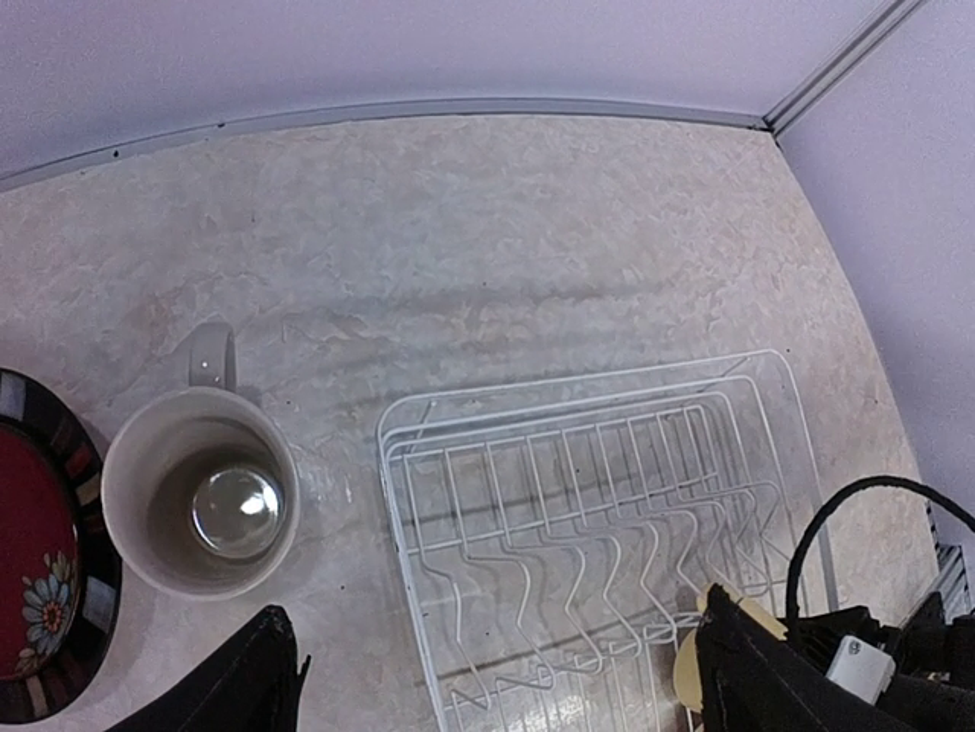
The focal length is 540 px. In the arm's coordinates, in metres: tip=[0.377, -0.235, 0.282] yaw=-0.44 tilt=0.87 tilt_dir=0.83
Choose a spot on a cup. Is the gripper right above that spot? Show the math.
Cup: pixel (201, 473)
Spot straight below the gripper: (362, 582)
Offset right in the image ~ -0.110 m
Offset up in the image ~ 0.063 m
Image right, in the arm's axes = (cos(yaw), sin(yaw)) = (cos(-0.44), sin(-0.44)) = (0.905, -0.426)
Image up, in the arm's axes = (-sin(yaw), cos(yaw)) = (0.426, 0.905)
Move = offset right * image right + offset up * image up = -0.110 * (0.905, -0.426) + 0.063 * (0.426, 0.905) = (-0.073, 0.104) m
Target = tip + move = (0.377, -0.235) + (-0.073, 0.104) = (0.304, -0.131) m
Length of the move = sqrt((-0.073)**2 + 0.104**2) = 0.127 m
Lined up (within 0.02 m)? 0.127 >= 0.02, so no
